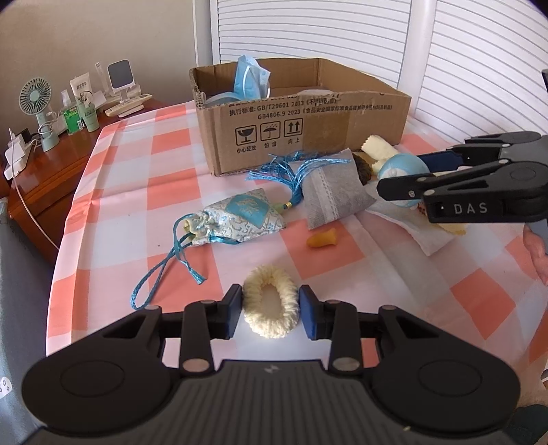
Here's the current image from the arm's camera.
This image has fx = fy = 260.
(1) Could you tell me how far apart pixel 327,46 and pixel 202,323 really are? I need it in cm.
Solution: Approx. 67.1 cm.
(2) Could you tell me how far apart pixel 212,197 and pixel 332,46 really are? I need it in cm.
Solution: Approx. 53.9 cm.
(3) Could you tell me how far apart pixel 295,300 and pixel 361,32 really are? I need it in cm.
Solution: Approx. 59.2 cm.
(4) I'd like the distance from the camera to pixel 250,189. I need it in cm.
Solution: Approx. 24.3 cm.
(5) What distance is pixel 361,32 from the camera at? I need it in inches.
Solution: Approx. 16.6 in.
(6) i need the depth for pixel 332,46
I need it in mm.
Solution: Approx. 501 mm.
